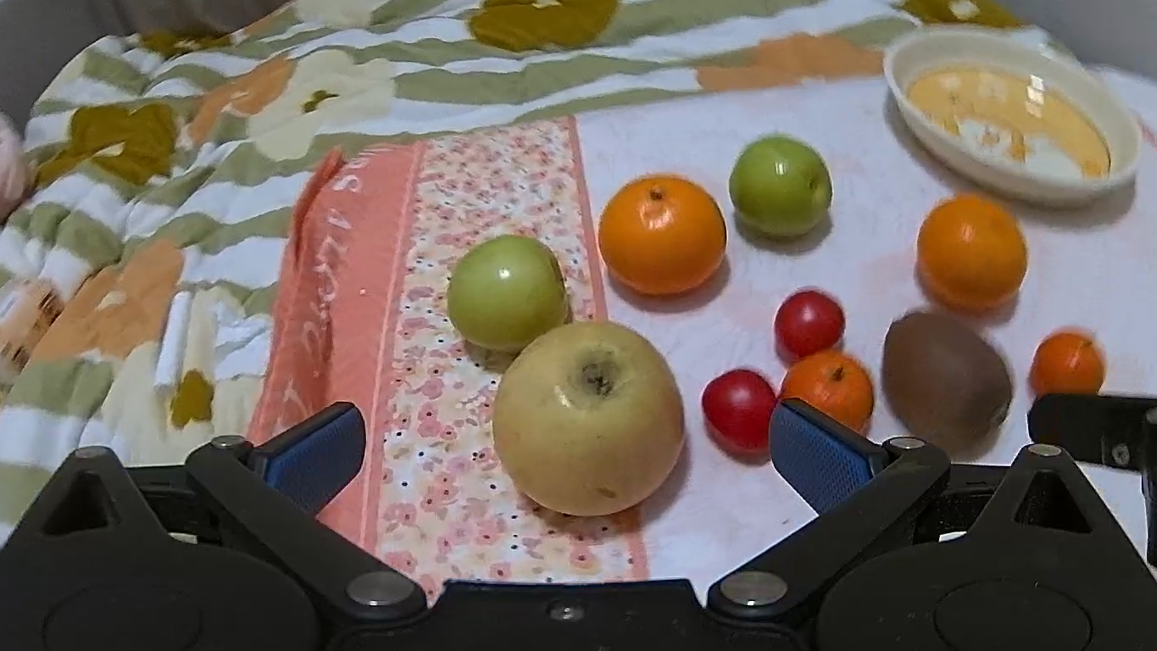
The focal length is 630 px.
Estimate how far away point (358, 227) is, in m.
0.385
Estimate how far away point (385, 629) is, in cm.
5.6
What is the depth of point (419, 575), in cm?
22.3
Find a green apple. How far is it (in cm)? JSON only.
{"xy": [506, 292], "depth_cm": 27.0}
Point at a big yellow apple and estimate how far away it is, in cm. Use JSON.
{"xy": [586, 420], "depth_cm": 20.6}
